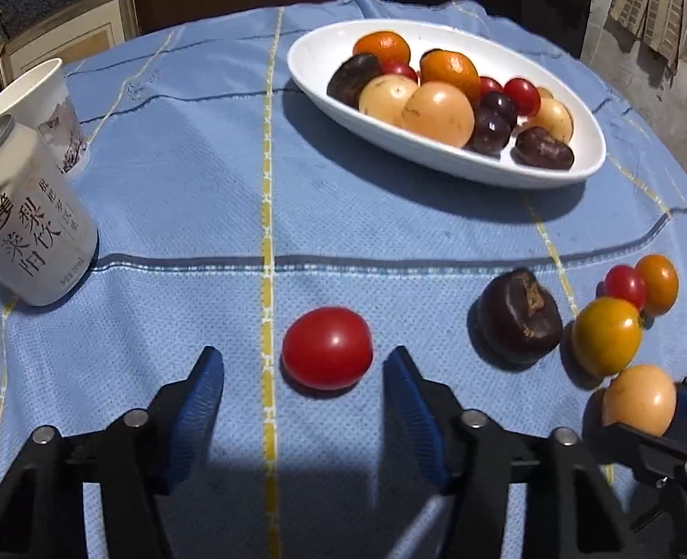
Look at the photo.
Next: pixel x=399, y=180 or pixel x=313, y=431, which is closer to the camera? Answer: Pixel x=313, y=431
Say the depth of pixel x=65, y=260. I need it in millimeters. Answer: 120 mm
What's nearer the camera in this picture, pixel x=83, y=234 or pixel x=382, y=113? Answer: Pixel x=83, y=234
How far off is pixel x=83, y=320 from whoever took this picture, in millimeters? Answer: 127 mm
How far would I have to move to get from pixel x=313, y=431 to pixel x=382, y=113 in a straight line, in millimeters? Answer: 165 mm
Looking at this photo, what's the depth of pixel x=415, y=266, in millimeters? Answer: 153 mm
